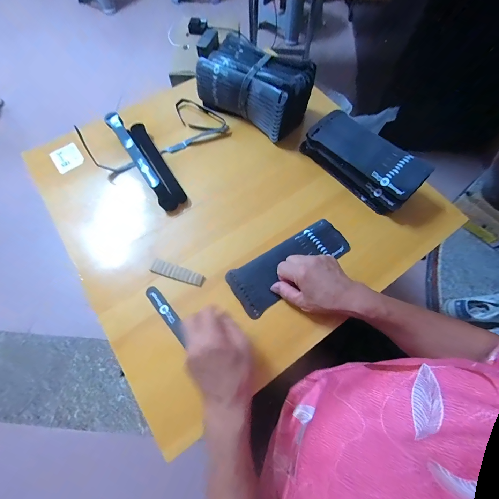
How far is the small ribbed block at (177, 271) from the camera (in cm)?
41.6
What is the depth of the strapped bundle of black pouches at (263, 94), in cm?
51.6
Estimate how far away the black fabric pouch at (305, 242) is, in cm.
41.8
